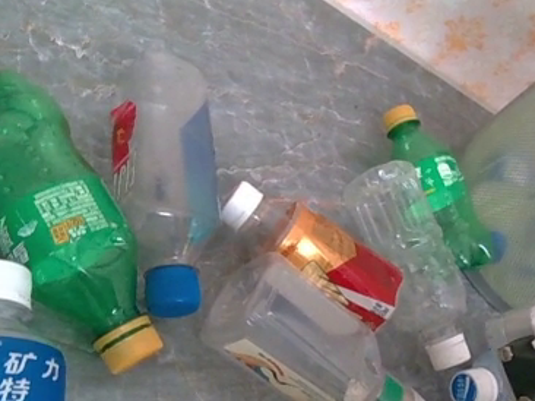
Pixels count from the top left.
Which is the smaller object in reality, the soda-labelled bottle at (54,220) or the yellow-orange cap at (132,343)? yellow-orange cap
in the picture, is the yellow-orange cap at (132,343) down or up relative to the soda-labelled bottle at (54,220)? down
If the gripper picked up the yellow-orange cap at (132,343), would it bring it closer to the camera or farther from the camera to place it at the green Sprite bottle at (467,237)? farther
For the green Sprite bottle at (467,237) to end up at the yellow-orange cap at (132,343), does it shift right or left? left
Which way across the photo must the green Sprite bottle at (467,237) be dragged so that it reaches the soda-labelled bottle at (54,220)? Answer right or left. left
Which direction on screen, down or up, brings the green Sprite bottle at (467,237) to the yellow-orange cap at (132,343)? down
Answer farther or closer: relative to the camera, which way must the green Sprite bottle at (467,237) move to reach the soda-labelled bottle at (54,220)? closer
